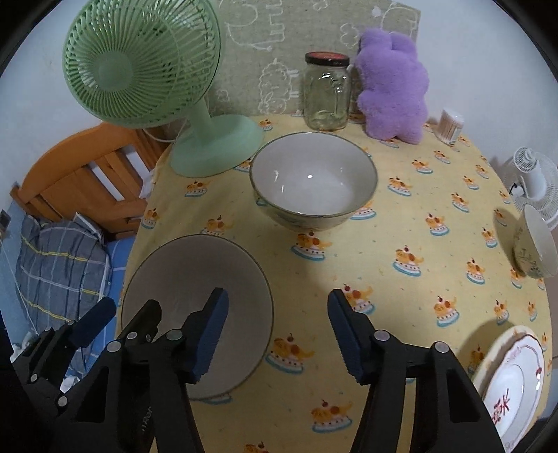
The large bowl located at (x=314, y=184) has a depth from the camera of 24.4 centimeters.
The green fan located at (x=150, y=80) sits 13.8 centimeters from the camera.
The photo places the round table located at (x=401, y=223) at a depth of 23.6 centimeters.
Seen from the camera, the purple plush toy located at (x=392, y=87) lies at a depth of 24.5 centimeters.
The distance from the purple plush toy located at (x=392, y=87) to the round table located at (x=401, y=223) is 22.8 centimeters.
The straight-line distance between the large bowl located at (x=314, y=184) and the green fan located at (x=150, y=80) is 21.7 centimeters.
From where the picture was taken, the point at (x=358, y=337) is about 7.5 centimeters away.
In camera coordinates, the point at (x=234, y=67) has a depth of 30.1 centimeters.
